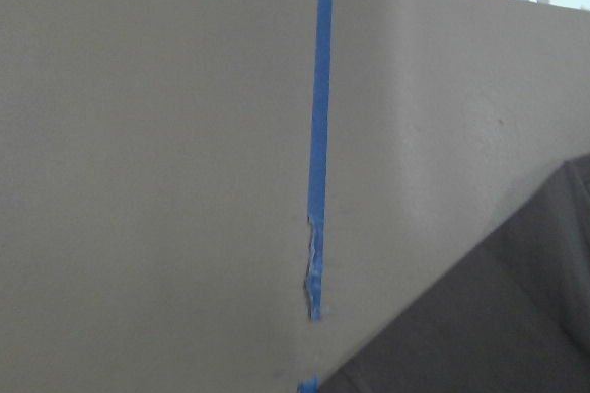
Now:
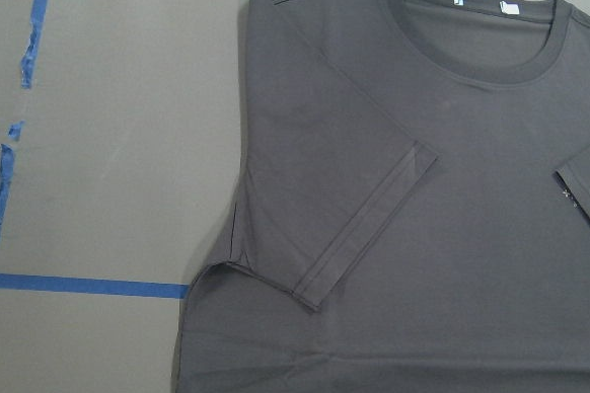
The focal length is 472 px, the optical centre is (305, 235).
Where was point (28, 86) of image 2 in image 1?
[318, 316]
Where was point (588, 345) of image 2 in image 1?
out of view
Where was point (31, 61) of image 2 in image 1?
[318, 277]
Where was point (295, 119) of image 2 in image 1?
out of view
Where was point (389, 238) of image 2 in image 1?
out of view
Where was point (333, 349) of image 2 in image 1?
out of view
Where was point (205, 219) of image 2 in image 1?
out of view
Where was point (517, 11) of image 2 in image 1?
out of view
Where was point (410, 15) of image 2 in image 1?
out of view
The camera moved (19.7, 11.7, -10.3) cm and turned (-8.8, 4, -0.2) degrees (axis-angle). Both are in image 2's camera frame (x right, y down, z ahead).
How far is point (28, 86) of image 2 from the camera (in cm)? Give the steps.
In image 1: (318, 316)
Lens distortion: small
Without the rotation = (318, 316) rotated by (8.8, -4, 0.2) degrees = (285, 243)
Disparity in x = 285 - 28 = 257 px
Pixels from centre = 285 - 305 = -20 px
Depth = (focal length * move right - pixels from centre * move ahead) / disparity = (472 * 19.7 - (-20) * (-10.3)) / 257 = (9298.4 - 206) / 257 = 9092.4 / 257 = 35.4 cm
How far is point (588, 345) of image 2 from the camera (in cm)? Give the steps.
In image 1: out of view, so can't triangulate
Depth ~ 39.1 cm
